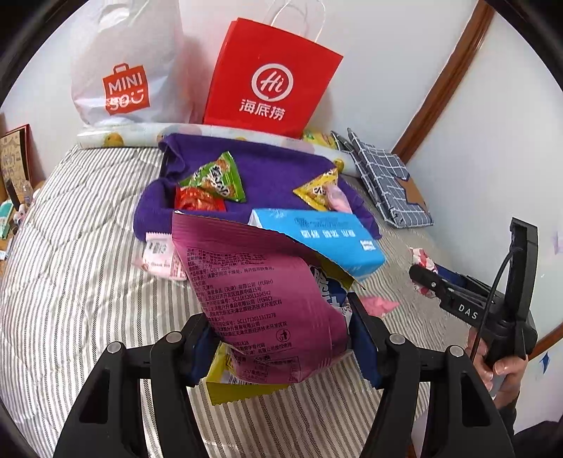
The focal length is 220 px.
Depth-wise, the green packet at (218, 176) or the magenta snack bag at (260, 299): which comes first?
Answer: Out of the green packet at (218, 176) and the magenta snack bag at (260, 299), closest to the camera is the magenta snack bag.
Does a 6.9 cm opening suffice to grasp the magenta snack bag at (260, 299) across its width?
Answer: Yep.
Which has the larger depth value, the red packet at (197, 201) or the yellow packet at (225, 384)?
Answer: Given the red packet at (197, 201) and the yellow packet at (225, 384), the farther one from the lens is the red packet.
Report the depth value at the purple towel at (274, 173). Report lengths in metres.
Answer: Seen from the camera, the purple towel at (274, 173) lies at a depth of 0.394 m.
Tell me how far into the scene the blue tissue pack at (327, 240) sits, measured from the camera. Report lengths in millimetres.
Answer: The range from the camera to the blue tissue pack at (327, 240) is 228 mm.
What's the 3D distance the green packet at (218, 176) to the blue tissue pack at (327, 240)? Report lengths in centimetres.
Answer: Straight-line distance, the green packet at (218, 176) to the blue tissue pack at (327, 240): 15.8 cm.
